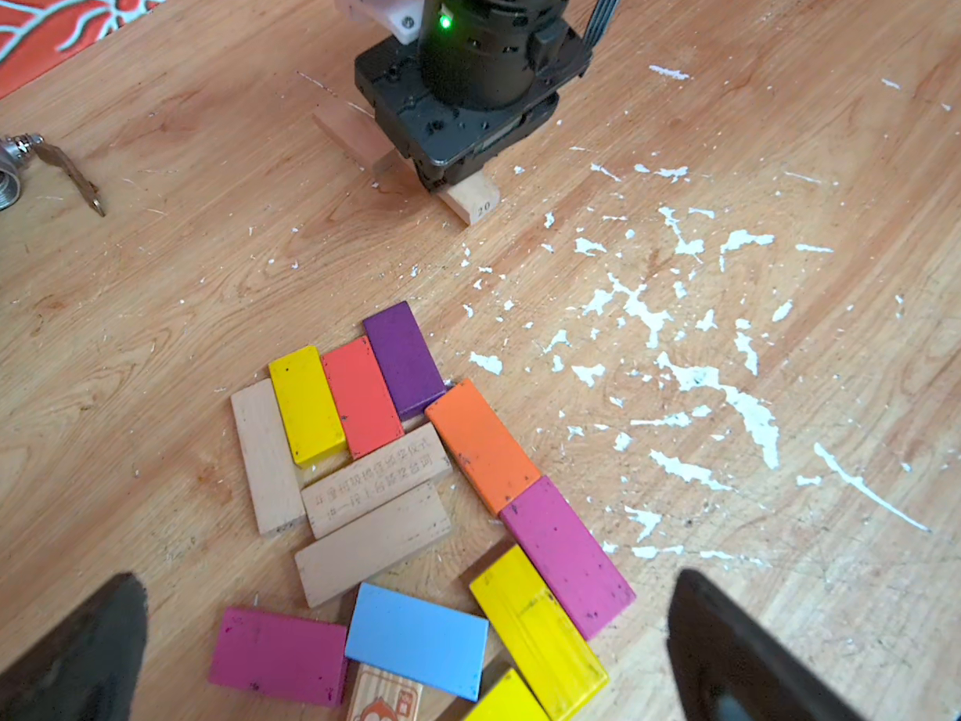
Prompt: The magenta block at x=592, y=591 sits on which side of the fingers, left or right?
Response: right

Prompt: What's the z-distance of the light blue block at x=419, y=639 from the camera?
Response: approximately 9.2 inches

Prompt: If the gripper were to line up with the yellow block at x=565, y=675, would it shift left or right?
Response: right

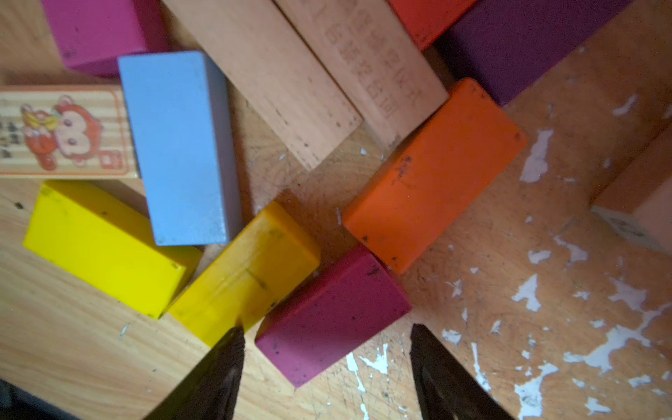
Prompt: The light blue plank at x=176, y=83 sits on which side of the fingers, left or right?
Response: left

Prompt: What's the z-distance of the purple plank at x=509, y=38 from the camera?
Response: approximately 2.8 inches

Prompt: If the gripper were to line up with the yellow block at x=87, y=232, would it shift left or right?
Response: left

